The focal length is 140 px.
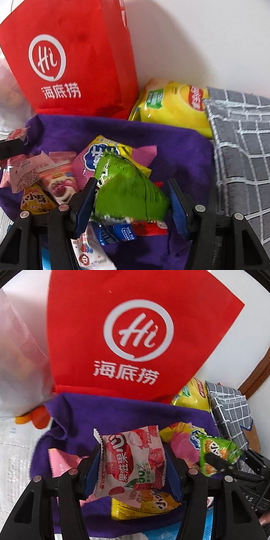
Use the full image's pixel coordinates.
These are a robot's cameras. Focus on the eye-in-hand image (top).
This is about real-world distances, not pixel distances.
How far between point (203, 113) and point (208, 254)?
0.210 meters

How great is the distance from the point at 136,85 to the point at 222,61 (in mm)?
193

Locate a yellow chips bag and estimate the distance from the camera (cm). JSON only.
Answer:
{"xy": [174, 106], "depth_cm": 21.7}

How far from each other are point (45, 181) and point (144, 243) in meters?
0.146

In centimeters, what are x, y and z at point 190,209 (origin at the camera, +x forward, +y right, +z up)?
(7.1, 3.4, -4.4)

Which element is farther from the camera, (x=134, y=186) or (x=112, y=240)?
(x=112, y=240)

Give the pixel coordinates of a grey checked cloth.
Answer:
[260,160]

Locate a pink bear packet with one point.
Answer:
(58, 185)

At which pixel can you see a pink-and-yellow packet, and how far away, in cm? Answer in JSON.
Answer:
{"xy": [104, 153], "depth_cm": 12.5}

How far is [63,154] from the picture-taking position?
0.194 m

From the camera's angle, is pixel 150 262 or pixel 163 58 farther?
pixel 163 58

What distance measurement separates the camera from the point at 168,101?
0.221 meters

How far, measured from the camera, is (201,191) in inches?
5.28

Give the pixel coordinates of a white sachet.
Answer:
[90,256]

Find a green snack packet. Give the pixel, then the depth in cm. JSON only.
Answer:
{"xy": [129, 188], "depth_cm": 8.8}

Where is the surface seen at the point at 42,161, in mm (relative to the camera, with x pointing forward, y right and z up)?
(167, -133, -36)

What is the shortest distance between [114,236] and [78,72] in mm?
210

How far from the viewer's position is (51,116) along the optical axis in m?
0.250

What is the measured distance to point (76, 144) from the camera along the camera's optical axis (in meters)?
0.234

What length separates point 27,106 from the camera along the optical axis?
266 millimetres

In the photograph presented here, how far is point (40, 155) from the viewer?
0.175 m

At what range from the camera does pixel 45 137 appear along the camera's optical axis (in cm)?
25.8

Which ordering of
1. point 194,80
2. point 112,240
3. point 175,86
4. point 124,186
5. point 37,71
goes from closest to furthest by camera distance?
point 124,186
point 112,240
point 37,71
point 175,86
point 194,80
